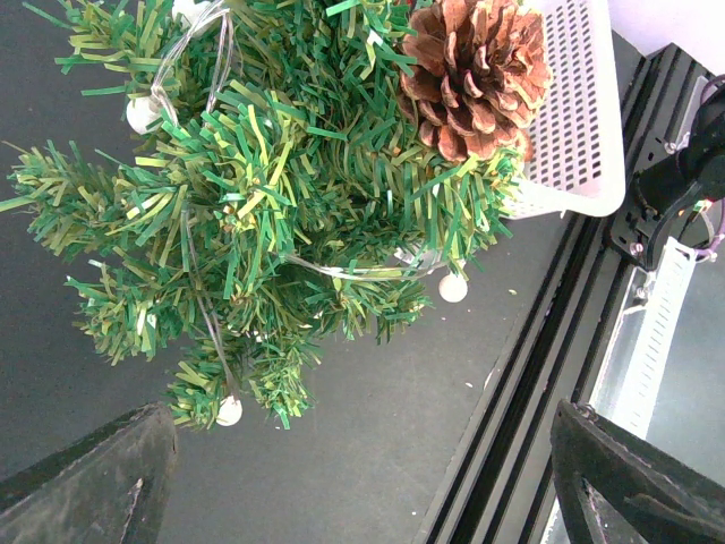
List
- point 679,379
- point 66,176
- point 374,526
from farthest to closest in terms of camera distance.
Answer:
1. point 679,379
2. point 374,526
3. point 66,176

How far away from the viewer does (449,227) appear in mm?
136

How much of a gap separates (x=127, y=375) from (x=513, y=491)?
0.323 metres

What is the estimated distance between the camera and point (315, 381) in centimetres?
35.6

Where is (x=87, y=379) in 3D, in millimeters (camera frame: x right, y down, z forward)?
(-194, 73, 309)

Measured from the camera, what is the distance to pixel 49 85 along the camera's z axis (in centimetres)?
36.5

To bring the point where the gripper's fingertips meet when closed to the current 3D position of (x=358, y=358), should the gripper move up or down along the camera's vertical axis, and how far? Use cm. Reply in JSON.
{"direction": "down", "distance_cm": 3.7}

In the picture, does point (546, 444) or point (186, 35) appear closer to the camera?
point (186, 35)

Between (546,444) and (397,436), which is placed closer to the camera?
(397,436)

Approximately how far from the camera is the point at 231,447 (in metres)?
0.323

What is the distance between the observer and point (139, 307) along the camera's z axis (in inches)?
6.08

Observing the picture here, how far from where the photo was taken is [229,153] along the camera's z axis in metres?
0.119

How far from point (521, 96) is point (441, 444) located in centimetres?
32.0

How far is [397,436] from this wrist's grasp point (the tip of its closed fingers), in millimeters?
285

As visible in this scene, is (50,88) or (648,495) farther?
(50,88)

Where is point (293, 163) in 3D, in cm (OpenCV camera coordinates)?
(-2.4, -3.7, 14.9)

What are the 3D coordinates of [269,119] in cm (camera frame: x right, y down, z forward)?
(-2.9, -4.7, 13.3)

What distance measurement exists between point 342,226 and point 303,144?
4.1 centimetres

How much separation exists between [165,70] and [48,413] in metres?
0.265

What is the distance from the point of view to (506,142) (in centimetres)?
12.4

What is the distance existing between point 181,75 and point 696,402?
558 mm

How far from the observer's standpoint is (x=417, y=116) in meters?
0.123

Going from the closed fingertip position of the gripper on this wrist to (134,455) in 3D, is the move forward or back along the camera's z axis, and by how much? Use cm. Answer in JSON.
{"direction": "back", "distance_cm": 1.8}

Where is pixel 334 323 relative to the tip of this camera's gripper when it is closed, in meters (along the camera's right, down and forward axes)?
(-0.011, -0.017, 0.056)

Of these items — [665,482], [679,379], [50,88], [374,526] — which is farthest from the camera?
[679,379]

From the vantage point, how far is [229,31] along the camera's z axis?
0.144m

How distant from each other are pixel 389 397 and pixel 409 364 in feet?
0.111
